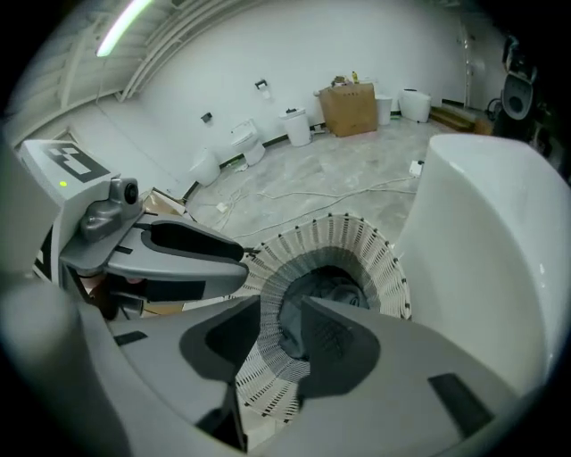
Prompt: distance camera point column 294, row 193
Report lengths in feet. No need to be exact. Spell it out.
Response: four feet

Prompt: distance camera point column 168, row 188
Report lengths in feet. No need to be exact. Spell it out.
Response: seven feet

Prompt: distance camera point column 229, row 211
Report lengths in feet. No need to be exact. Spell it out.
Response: four feet

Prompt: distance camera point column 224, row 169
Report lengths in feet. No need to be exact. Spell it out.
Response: eight feet

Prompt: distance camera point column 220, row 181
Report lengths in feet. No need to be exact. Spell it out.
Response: seven feet

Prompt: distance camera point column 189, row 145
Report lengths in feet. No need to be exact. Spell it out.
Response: seven feet

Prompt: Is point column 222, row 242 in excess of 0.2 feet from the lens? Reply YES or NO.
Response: YES

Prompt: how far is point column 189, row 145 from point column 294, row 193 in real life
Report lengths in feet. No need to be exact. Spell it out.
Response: nine feet

